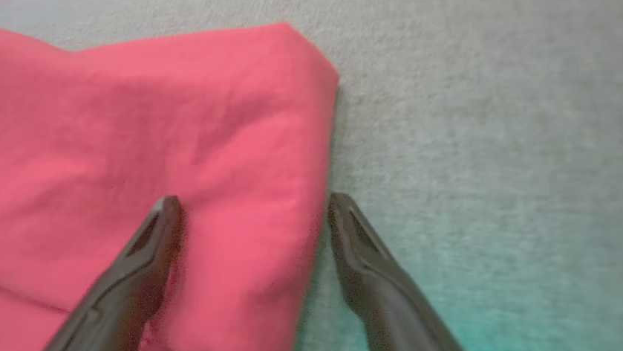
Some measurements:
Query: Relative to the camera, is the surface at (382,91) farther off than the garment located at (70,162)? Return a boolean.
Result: True
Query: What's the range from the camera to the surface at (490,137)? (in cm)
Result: 11.8 cm.
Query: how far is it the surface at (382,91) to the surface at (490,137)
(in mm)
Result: 38 mm.
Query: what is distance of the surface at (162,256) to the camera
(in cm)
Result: 8.2 cm.
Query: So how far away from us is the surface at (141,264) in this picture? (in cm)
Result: 7.7 cm.
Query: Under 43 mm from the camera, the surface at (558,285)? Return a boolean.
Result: False
